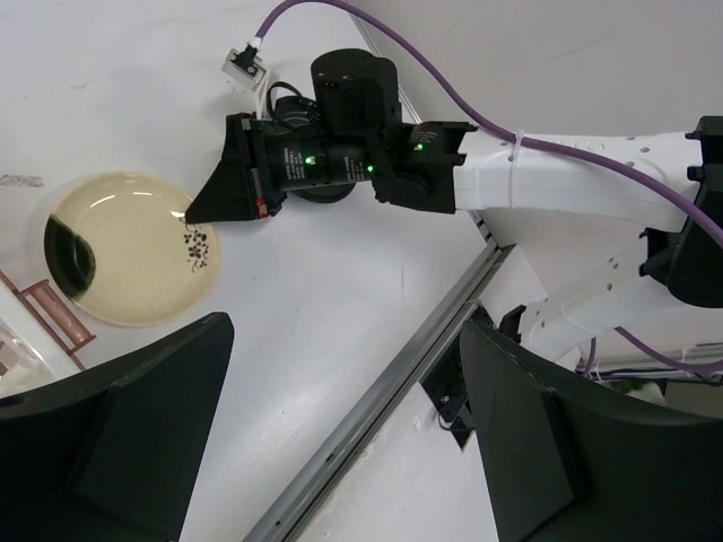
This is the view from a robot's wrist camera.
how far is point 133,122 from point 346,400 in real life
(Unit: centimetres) 38.8
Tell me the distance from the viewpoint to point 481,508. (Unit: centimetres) 62.5
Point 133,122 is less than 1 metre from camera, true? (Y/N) Y
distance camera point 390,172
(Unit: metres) 0.395
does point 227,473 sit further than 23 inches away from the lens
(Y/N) N
